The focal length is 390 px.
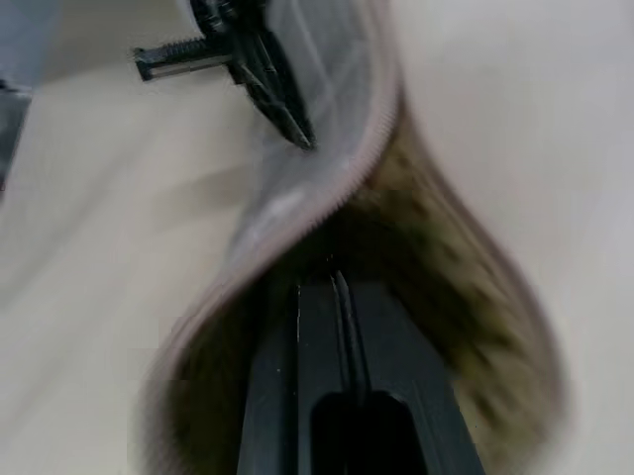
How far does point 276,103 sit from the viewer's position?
0.151 metres

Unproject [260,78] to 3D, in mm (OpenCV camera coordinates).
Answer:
(-21, -64, 157)

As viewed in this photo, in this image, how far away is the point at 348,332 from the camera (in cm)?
6.8

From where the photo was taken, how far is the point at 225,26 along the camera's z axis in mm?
164

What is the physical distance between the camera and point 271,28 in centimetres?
15.2

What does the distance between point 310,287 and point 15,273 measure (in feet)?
0.595

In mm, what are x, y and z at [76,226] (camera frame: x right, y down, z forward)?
(-124, -6, 205)

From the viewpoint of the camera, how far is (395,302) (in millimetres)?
73

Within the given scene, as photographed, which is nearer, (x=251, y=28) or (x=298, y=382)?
(x=298, y=382)

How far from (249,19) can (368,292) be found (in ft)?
0.440

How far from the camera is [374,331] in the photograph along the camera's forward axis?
0.067 meters

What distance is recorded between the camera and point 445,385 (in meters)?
0.060

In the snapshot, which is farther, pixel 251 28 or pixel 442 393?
pixel 251 28

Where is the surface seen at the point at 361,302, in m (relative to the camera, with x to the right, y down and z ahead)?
(0.009, 0.012, 0.072)

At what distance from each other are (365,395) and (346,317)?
0.049 feet

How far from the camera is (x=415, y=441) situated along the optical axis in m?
0.053

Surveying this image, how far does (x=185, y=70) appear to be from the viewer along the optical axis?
182 millimetres

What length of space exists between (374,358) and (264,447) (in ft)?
0.069
